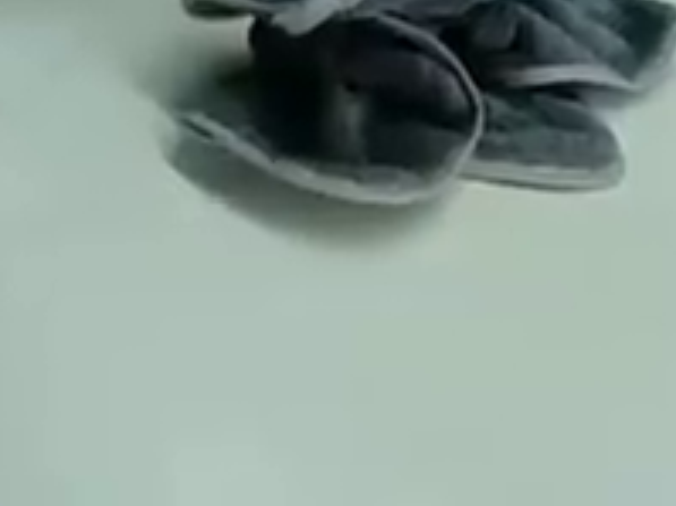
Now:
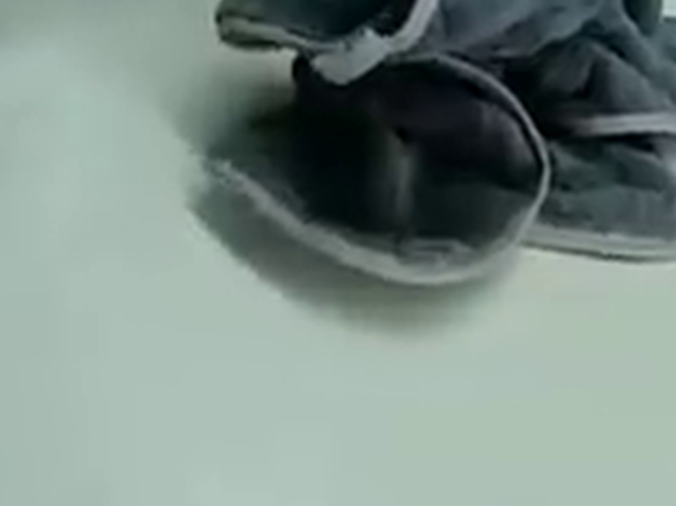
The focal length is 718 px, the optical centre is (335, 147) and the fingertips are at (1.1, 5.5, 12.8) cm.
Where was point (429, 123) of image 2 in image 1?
[374, 77]
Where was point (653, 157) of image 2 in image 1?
[578, 105]
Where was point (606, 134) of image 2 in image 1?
[534, 84]
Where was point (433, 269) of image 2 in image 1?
[386, 191]
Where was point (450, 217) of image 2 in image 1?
[397, 151]
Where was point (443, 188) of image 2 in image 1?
[390, 127]
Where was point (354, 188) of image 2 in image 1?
[311, 129]
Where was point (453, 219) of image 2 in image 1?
[400, 152]
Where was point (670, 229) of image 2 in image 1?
[595, 161]
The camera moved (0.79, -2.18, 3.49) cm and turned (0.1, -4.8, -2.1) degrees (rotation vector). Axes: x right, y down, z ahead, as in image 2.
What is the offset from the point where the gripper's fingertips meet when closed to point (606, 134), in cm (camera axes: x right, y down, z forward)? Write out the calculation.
Same point in image 1: (534, 84)
Lens distortion: large, but it mostly cancels out here
Without the rotation = (534, 84) rotated by (-0.1, 4.8, 2.1) degrees = (603, 92)
Disparity in y = 92 - 134 = -42 px
Pixels from centre = 92 - 147 = -55 px
Depth = (focal length × move down - pixels from centre × move ahead) / disparity = (718 × (-2.18) - (-55) × 3.49) / (-42) = (-1565.24 - (-191.95)) / (-42) = -1373.29 / (-42) = 32.7 cm
Right of the camera ≈ 12.9 cm
Down from the camera ≈ -0.7 cm
Offset = (right, down, depth) - fingertips = (12.9, -0.7, 32.7) - (1.1, 5.5, 12.8) = (11.8, -6.2, 19.9) cm
Would the fingertips close on that exact spot? no
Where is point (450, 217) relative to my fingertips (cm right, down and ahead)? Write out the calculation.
Same point in image 1: (397, 151)
Lens distortion: small
Without the rotation = (397, 151) rotated by (-0.1, 4.8, 2.1) degrees = (458, 156)
Disparity in y = 156 - 217 = -61 px
Pixels from centre = 156 - 147 = 9 px
Depth = (focal length × move down - pixels from centre × move ahead) / disparity = (718 × (-2.18) - 9 × 3.49) / (-61) = (-1565.24 - 31.41) / (-61) = -1596.65 / (-61) = 26.2 cm
Right of the camera = (x - centre x) × depth / focal length = (450 - 335) × 26.2 / 718 = 4.2 cm
Down from the camera = (y - centre y) × depth / focal length = (217 - 147) × 26.2 / 718 = 2.6 cm
Offset = (right, down, depth) - fingertips = (4.2, 2.6, 26.2) - (1.1, 5.5, 12.8) = (3.1, -2.9, 13.4) cm
Would the fingertips close on that exact spot? no
